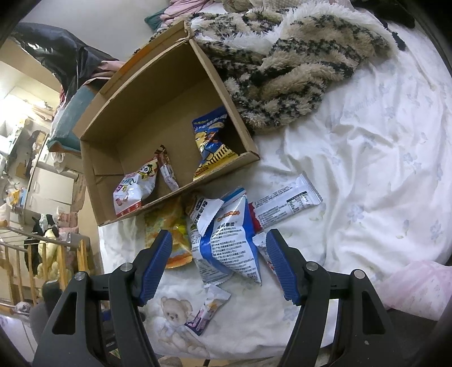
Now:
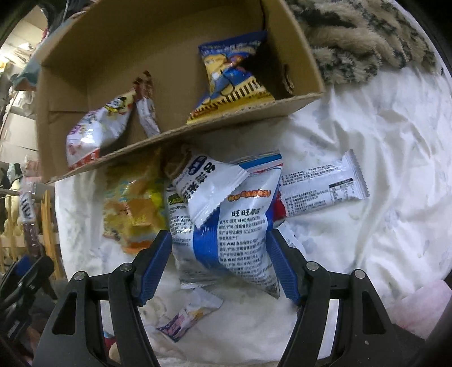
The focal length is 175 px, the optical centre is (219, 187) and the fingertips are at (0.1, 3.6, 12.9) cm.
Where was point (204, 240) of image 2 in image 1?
[205, 245]
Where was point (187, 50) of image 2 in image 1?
[185, 124]
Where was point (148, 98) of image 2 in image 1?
[167, 164]
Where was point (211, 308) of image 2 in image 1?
[221, 300]
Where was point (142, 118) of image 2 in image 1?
[165, 178]
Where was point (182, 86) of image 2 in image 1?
[187, 153]
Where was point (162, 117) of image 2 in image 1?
[178, 176]
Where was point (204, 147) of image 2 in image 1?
[207, 192]
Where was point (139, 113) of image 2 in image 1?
[163, 175]
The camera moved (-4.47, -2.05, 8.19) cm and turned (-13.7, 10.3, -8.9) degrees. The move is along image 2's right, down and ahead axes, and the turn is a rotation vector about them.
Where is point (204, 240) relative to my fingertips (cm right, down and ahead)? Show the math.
Match in image 1: (205, 245)
Lens distortion: small
Corrected for the turn = (205, 245) rotated by (13.7, -10.3, 8.9) degrees = (168, 197)
Shift in y = 197 - 240 = -43 px
Pixels from centre = 197 - 187 = 10 px
Depth = (focal length * move down - pixels from centre * move ahead) / shift = (175 * (-2.05) - 10 * 8.19) / (-43) = (-358.75 - 81.9) / (-43) = -440.65 / (-43) = 10.2 cm
Right of the camera = (x - centre x) * depth / focal length = (204 - 219) * 10.2 / 175 = -0.9 cm
Down from the camera = (y - centre y) * depth / focal length = (240 - 187) * 10.2 / 175 = 3.1 cm
Offset = (right, down, depth) - fingertips = (-0.9, 3.1, 10.2) - (0.1, 3.6, 12.9) = (-1.0, -0.5, -2.7) cm
If I closed now, would that point be between the fingertips? maybe
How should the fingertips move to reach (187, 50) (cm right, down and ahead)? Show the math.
Match in image 1: (185, 124)
Lens distortion: too large to triangulate
Depth: about 15.6 cm
Right of the camera: about -3.8 cm
Down from the camera: about -16.2 cm
Offset = (right, down, depth) - fingertips = (-3.8, -16.2, 15.6) - (0.1, 3.6, 12.9) = (-3.9, -19.8, 2.7) cm
If I closed now, would that point be between the fingertips? no
